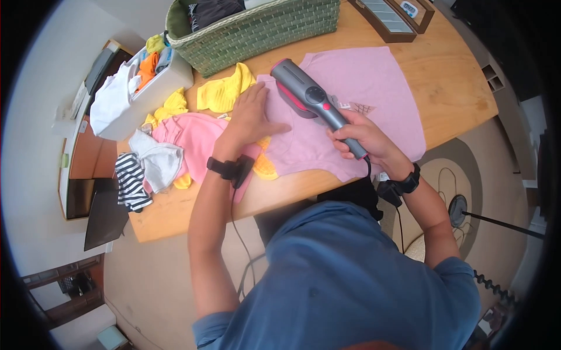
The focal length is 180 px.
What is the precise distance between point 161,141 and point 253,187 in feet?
0.89

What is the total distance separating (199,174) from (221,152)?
124 millimetres

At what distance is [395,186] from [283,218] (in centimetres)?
36.9

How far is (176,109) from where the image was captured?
408 mm

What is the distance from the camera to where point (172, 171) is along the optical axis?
15.63 inches

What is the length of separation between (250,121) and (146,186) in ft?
1.14

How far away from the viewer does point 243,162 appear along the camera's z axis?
35.1cm

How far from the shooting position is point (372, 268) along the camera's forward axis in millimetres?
206

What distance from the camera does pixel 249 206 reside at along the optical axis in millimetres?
402

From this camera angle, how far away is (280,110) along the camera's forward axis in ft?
1.27

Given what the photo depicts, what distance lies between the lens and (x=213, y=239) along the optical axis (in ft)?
1.04

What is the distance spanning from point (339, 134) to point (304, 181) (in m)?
0.14

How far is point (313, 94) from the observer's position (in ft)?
0.97

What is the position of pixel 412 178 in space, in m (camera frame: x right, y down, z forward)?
(0.259, 0.003, 0.271)

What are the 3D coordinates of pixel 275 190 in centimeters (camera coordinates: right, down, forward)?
(-0.3, 3.2, 39.4)

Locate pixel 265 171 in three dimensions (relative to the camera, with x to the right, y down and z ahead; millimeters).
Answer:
(-25, -11, 396)

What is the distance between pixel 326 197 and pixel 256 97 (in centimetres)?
46.2

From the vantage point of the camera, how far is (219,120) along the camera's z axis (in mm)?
394
